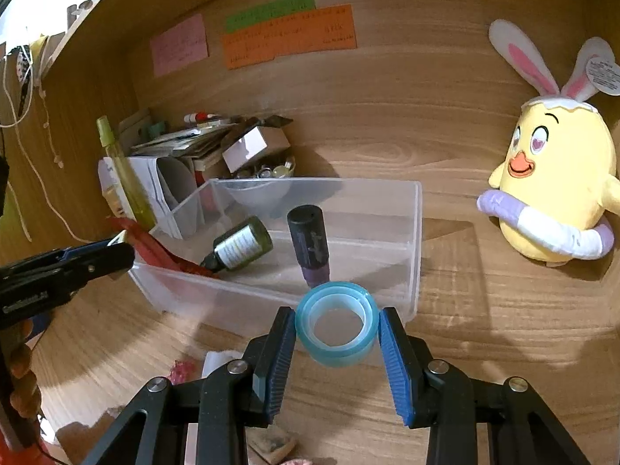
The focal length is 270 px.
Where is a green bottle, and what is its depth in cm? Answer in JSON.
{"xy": [240, 245], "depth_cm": 26.1}
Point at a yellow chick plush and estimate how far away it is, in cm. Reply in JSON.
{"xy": [560, 189], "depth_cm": 17.1}
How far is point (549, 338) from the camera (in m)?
0.174
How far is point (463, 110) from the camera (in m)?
0.288
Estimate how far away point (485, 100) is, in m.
0.269
